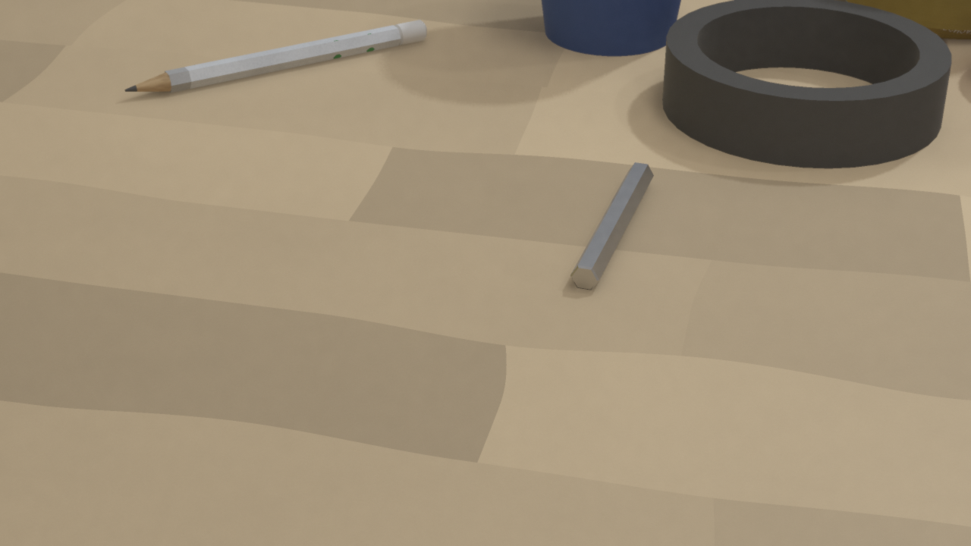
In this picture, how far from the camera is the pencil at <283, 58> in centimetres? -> about 58.8 centimeters
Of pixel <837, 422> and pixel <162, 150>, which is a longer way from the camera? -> pixel <162, 150>
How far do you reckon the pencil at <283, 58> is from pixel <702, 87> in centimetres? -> about 15.8 centimeters
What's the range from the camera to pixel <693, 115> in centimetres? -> about 53.8 centimeters
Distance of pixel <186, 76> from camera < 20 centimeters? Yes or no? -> no
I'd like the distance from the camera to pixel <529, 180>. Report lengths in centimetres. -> about 51.4 centimeters
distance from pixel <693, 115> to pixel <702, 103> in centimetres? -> about 0.7 centimeters
